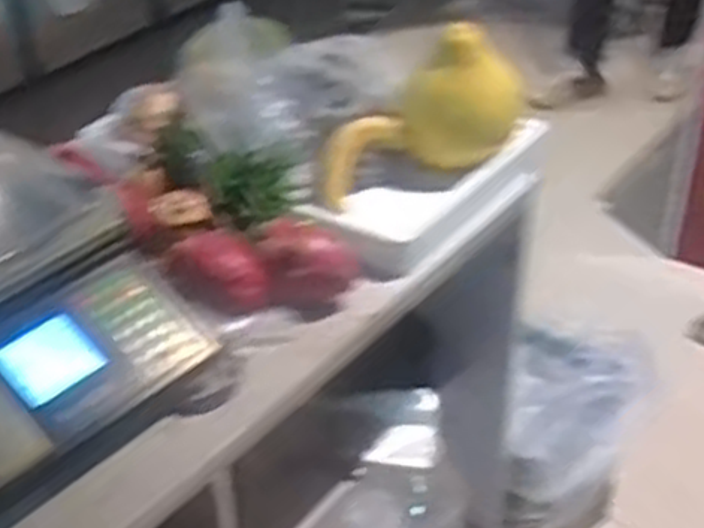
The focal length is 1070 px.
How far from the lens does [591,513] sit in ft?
6.147

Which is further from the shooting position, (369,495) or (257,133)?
(369,495)

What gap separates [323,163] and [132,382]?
0.454 m

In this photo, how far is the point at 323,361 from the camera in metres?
1.223

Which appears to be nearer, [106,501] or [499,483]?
[106,501]

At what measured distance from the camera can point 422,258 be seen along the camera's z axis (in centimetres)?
130.9

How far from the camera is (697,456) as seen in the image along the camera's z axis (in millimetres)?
1903

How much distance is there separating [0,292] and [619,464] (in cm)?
121.8

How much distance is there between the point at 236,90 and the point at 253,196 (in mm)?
127

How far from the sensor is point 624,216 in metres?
2.824

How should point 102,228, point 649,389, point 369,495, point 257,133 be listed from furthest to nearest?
1. point 649,389
2. point 369,495
3. point 257,133
4. point 102,228

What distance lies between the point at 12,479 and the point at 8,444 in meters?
0.032

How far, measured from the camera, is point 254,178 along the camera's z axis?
4.286 feet

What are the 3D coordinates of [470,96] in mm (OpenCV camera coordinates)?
(146, -209, 1390)

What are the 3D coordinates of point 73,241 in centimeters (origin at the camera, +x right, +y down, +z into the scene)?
(-29.1, -2.4, 110.1)

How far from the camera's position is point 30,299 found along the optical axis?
3.419 ft

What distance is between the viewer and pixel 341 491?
1.504 m

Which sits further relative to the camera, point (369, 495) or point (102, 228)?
point (369, 495)

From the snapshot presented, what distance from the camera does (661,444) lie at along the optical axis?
1.901m

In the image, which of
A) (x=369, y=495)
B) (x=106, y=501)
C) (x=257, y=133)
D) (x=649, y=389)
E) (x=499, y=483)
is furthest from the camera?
(x=649, y=389)

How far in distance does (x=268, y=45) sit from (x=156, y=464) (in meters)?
0.803

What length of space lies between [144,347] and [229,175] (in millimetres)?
312

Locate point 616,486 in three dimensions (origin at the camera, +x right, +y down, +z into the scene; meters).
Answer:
(0.462, 0.392, 1.887)
